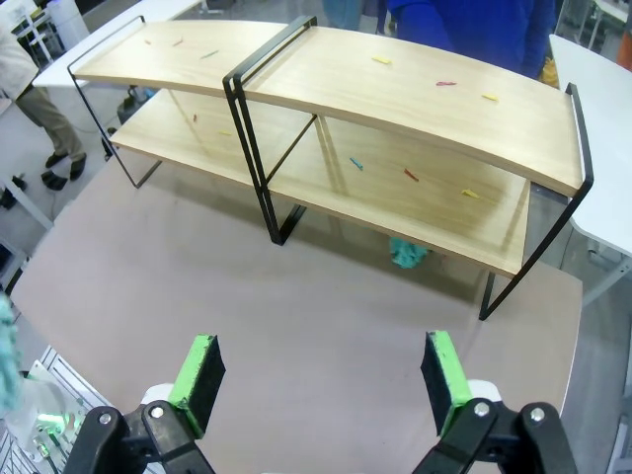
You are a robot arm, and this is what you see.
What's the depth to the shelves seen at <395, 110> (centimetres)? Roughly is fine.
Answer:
36 centimetres or so.
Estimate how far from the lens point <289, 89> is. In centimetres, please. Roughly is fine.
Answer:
The depth is 39 centimetres.
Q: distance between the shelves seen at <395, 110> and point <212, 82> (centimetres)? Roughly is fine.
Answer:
It's about 24 centimetres.
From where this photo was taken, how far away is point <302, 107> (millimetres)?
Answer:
It's about 382 millimetres away.
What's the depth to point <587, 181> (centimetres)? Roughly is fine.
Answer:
Maybe 28 centimetres.
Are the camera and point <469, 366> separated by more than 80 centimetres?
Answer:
No.
